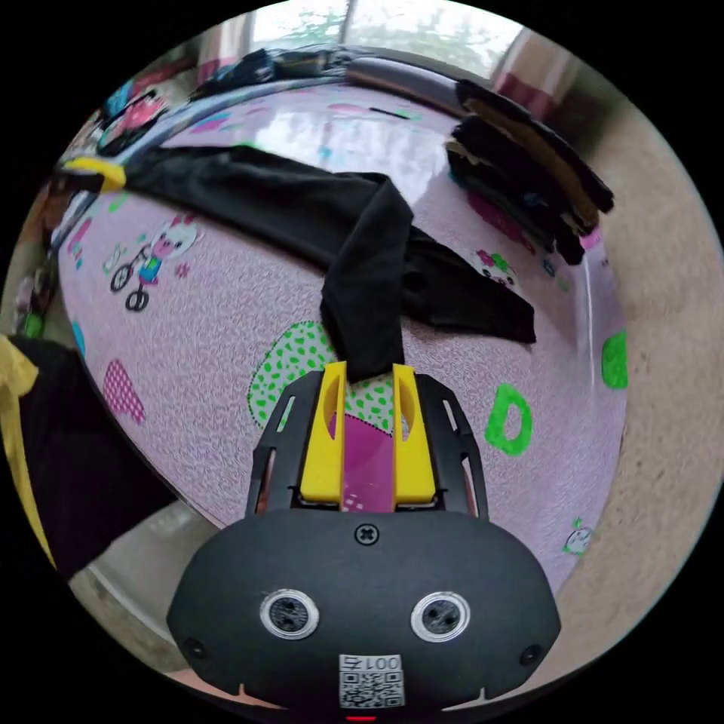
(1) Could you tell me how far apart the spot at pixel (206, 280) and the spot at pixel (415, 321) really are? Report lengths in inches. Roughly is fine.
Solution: around 9 inches
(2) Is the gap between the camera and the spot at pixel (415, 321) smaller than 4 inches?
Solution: nope
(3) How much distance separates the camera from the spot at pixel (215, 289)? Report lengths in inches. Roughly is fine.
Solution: around 7 inches
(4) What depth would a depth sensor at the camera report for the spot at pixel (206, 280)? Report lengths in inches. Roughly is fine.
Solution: around 7 inches
